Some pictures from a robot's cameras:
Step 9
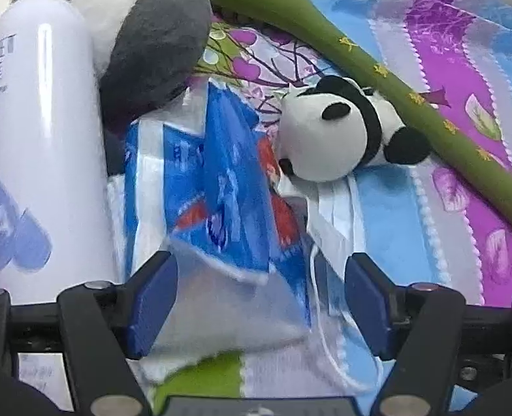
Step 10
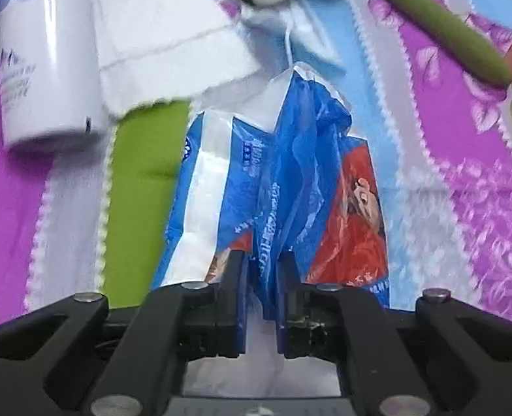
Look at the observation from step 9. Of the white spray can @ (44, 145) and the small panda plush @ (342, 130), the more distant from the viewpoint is the small panda plush.
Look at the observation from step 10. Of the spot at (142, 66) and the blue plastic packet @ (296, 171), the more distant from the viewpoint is the spot at (142, 66).
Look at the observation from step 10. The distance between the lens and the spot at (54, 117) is 22.7 cm.
